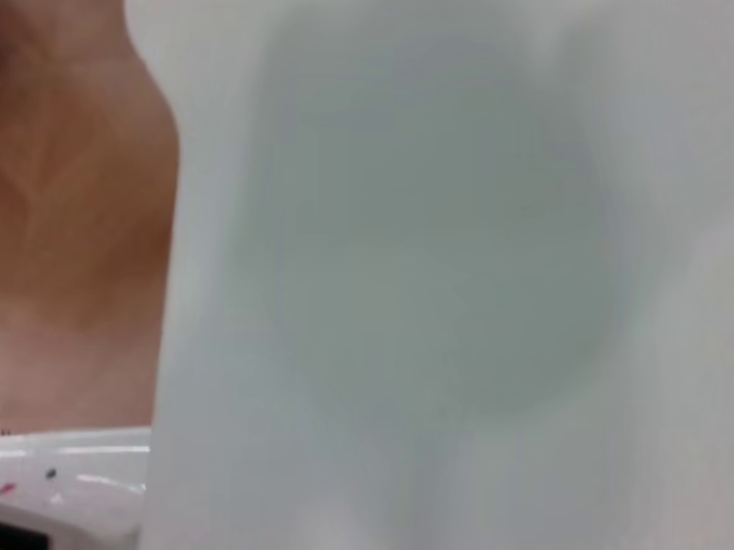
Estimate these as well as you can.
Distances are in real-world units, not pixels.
Give an estimate of the distance between the spot at pixel <583, 377> and the spot at pixel <481, 456>. Use a full sentence.
The spot at pixel <583, 377> and the spot at pixel <481, 456> are 3.1 centimetres apart.
Camera-to-spot at pixel <519, 450> range? Use a full sentence.
Looking through the camera, the spot at pixel <519, 450> is about 21.9 centimetres away.
I need to know which of the spot at pixel <513, 356> and the spot at pixel <67, 527> is farther from the camera. Use a full sentence.
For the spot at pixel <513, 356> versus the spot at pixel <67, 527>, the deeper object is the spot at pixel <67, 527>.
Estimate the distance that separates the spot at pixel <519, 450> and the spot at pixel <67, 527>. Use a full sentence.
From the spot at pixel <519, 450> to the spot at pixel <67, 527> it is 47.2 centimetres.
